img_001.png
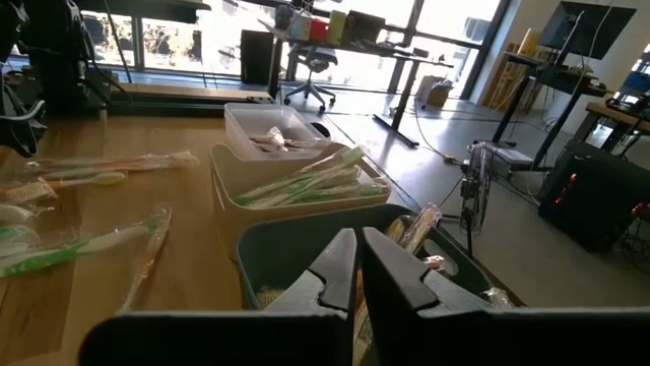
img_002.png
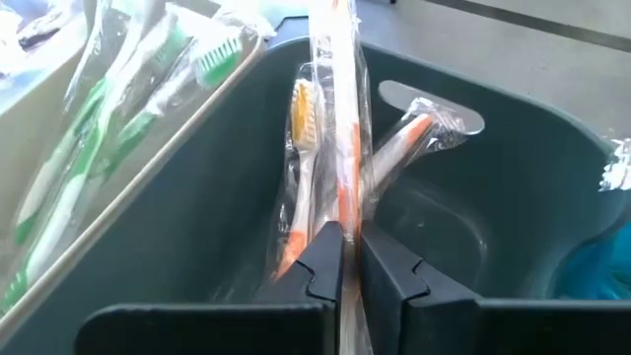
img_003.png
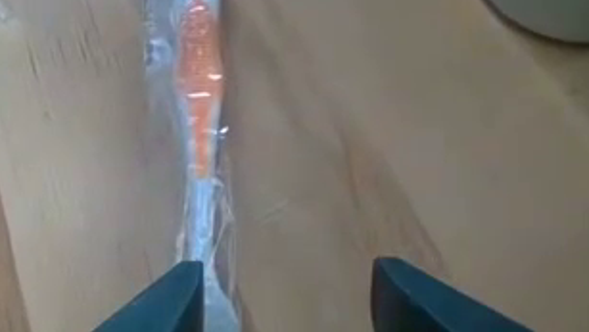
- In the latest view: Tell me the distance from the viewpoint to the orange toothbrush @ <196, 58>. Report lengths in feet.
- around 0.5 feet
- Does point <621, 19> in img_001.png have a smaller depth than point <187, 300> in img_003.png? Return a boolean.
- false
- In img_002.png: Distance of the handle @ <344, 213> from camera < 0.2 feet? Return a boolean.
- false
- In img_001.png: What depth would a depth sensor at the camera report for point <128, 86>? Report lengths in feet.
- around 2.1 feet
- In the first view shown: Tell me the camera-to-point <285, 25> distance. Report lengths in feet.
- around 7.5 feet
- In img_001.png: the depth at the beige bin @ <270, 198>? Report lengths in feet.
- around 1.3 feet
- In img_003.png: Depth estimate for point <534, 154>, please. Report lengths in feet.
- around 0.5 feet
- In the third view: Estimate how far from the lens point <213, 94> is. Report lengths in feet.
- around 0.5 feet
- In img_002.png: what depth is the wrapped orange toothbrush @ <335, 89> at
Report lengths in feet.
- around 0.4 feet
